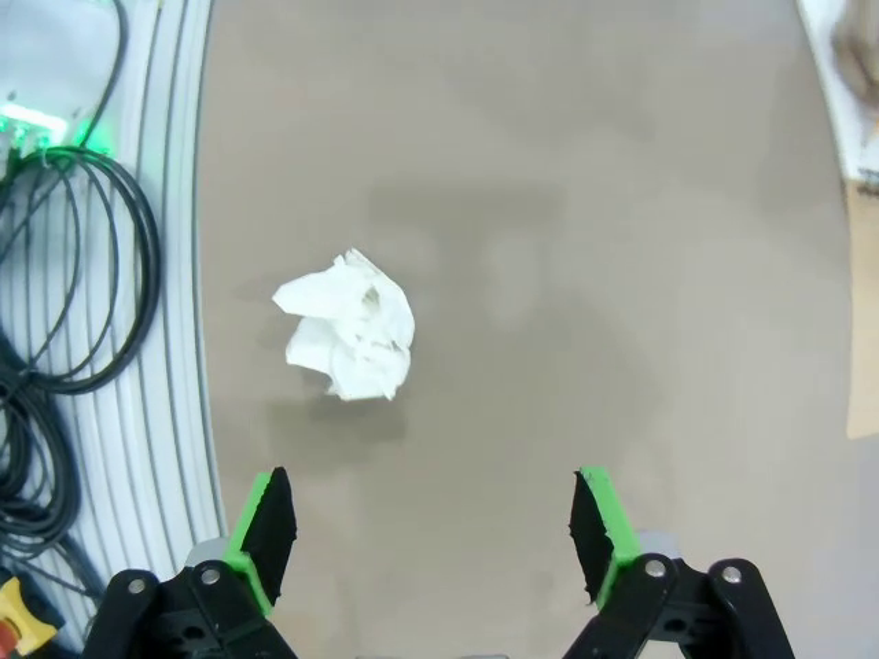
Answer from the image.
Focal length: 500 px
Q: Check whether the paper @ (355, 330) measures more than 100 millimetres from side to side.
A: no
